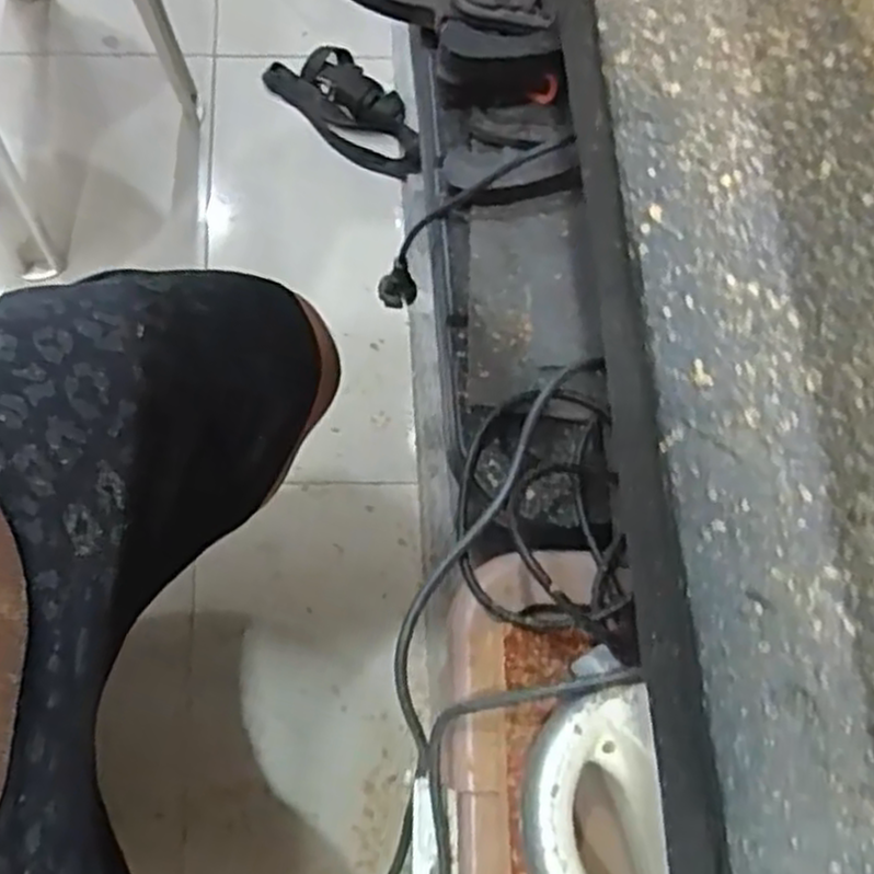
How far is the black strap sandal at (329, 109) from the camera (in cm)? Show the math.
Edge pixels: (276, 62), (406, 179)
True size ~ 23.3 cm
Apparent size = sqrt((406 - 276)**2 + (179 - 62)**2) = 175 px
Focal length ~ 830 px
Depth = focal length * true size / apparent size = 830 * 23.3 / 175 = 110.5 cm
